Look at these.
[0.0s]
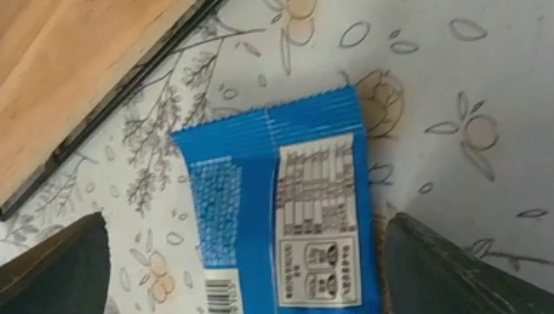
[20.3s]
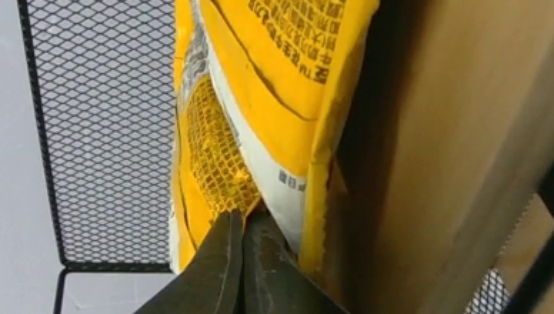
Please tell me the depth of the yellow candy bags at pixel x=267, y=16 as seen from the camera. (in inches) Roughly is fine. About 4 inches from the camera.
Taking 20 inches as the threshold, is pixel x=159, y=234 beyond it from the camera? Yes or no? No.
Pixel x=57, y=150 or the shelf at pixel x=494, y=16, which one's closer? Closer: the shelf at pixel x=494, y=16
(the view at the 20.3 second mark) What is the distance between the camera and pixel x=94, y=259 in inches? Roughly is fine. Depth: 12 inches.
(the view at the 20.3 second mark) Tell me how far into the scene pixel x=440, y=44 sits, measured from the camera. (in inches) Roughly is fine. It's 3 inches away.
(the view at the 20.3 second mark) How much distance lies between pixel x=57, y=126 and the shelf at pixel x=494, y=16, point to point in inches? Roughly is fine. 8 inches or so.
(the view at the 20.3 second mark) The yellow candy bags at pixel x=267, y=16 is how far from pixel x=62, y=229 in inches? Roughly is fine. Roughly 8 inches in a straight line.
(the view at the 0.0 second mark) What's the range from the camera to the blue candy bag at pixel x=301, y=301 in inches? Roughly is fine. 6 inches or so.
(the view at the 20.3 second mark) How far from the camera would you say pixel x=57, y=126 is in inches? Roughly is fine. It's about 10 inches away.
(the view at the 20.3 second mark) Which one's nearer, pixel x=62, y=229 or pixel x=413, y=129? It's pixel x=413, y=129.
